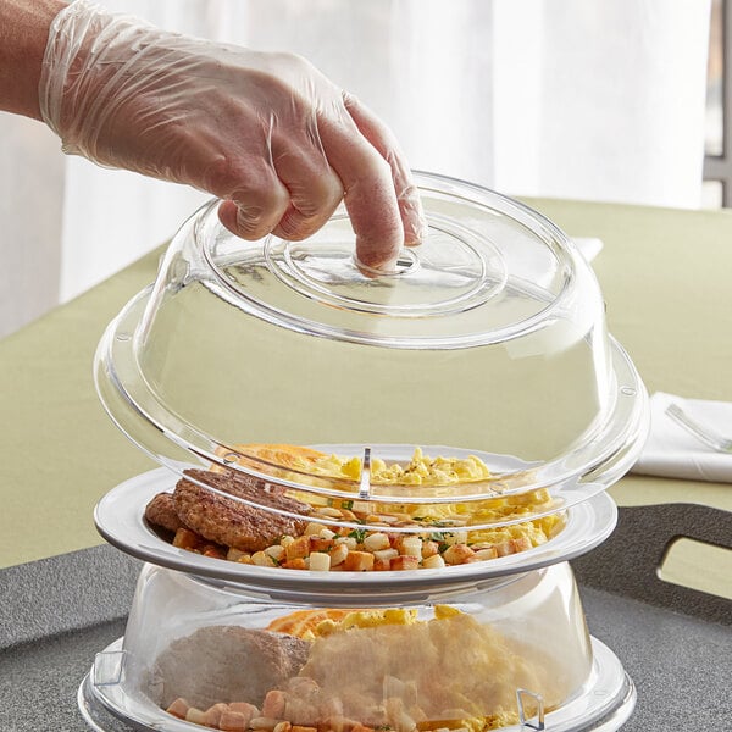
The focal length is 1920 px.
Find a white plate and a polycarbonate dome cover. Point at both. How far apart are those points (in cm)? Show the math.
White plate: pixel (295, 582), depth ~ 89.7 cm
Polycarbonate dome cover: pixel (360, 660), depth ~ 91.6 cm
Difference across the image ~ 5.0 cm
Depth difference = 91.6 - 89.7 = 1.9 cm
Straight-line distance = sqrt(difference across the image**2 + depth difference**2) = sqrt(5.0**2 + 1.9**2) = 5.3 cm
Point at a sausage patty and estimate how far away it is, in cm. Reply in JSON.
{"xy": [237, 513], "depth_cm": 94.6}
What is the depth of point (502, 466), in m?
0.962
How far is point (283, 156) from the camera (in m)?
1.015
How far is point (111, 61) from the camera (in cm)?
111.7
